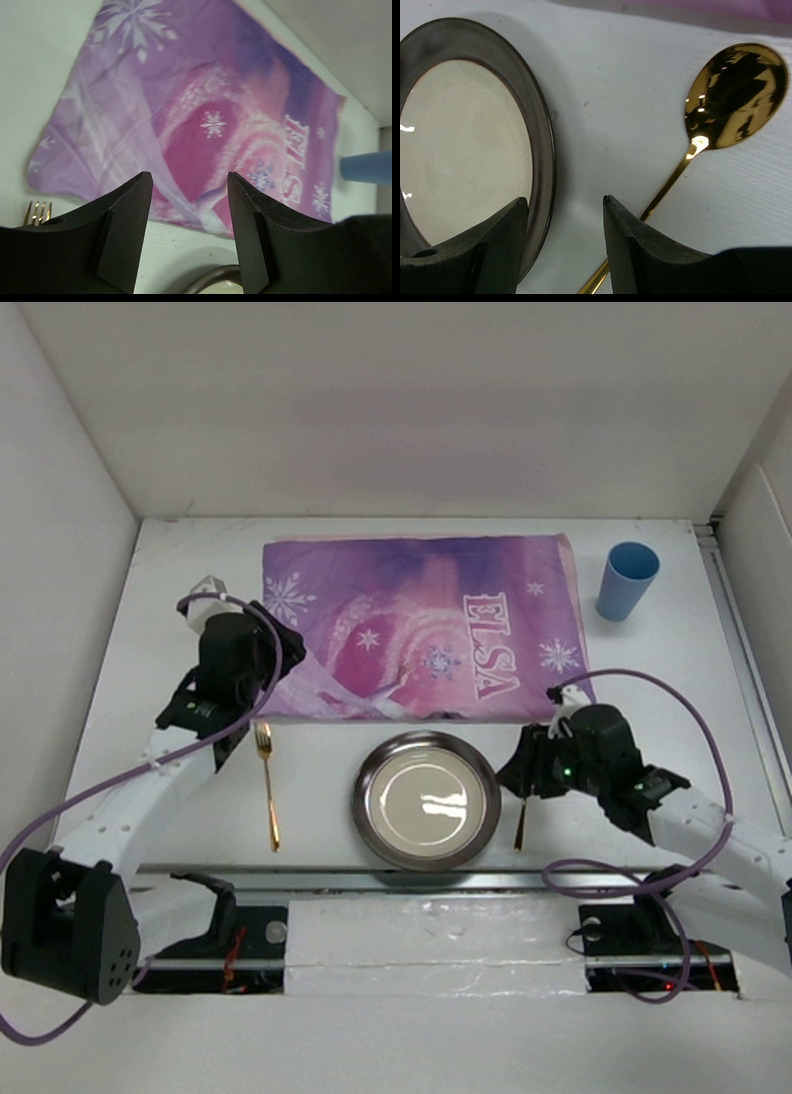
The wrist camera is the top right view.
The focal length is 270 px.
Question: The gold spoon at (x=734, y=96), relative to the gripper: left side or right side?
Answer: right

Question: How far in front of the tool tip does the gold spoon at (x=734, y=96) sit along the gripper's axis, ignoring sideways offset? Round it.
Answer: 3 centimeters

